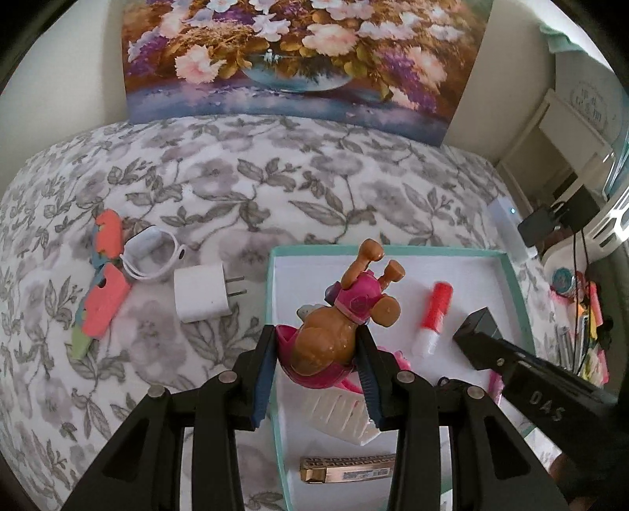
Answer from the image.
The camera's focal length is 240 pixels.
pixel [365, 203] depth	10.5 inches.
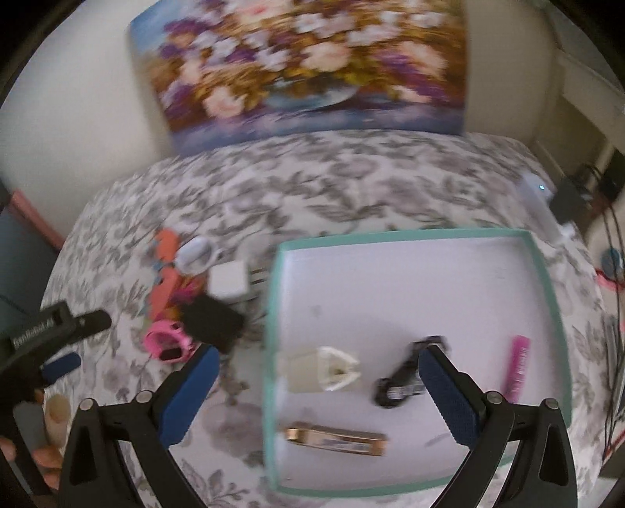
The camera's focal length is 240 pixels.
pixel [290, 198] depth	12.0 inches.
